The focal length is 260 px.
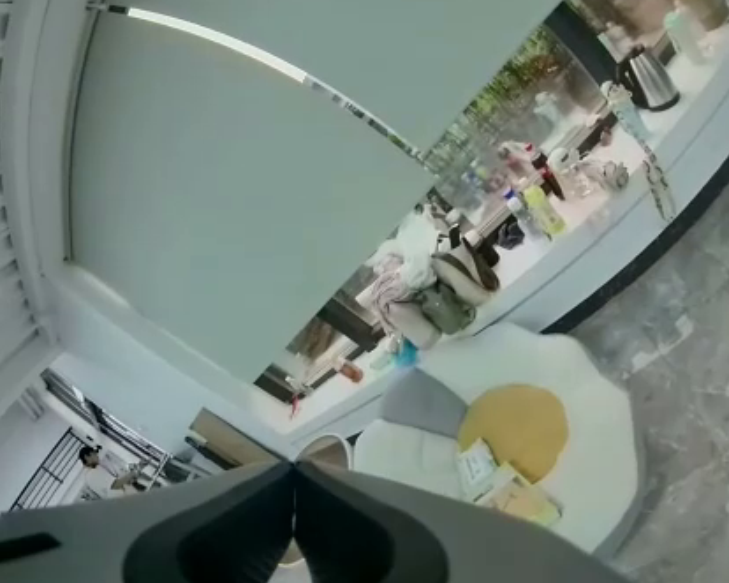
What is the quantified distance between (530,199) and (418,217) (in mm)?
669

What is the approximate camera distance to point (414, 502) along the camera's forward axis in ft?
0.219

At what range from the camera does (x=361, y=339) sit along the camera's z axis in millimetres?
1474

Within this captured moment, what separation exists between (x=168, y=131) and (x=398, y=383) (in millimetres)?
1518

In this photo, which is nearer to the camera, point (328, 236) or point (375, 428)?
point (375, 428)

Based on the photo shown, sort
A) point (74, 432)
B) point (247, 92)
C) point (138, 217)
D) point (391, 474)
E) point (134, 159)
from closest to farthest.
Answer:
point (391, 474)
point (247, 92)
point (134, 159)
point (138, 217)
point (74, 432)

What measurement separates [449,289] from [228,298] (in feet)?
3.754

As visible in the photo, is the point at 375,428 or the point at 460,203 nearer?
the point at 375,428

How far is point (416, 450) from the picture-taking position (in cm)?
85.4

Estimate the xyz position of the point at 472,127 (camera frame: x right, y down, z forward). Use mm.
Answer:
(590, -856, 1332)

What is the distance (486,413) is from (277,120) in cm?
130.5

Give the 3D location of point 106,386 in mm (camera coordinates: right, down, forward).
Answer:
(-2743, 953, 1878)

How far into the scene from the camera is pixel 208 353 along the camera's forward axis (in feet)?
5.392

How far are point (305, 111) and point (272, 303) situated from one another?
0.918m

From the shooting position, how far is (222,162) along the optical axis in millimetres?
1010

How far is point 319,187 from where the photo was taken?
41.53 inches

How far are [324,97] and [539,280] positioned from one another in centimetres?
99.7

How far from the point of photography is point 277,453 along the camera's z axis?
1.896 metres

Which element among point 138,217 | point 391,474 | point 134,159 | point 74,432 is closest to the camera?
point 391,474

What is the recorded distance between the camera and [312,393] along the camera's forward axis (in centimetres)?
179.0

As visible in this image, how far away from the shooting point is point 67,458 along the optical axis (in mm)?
2924

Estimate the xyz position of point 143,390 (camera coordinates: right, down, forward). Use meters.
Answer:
(-1.964, 0.849, 1.742)

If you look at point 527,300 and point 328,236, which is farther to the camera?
point 328,236
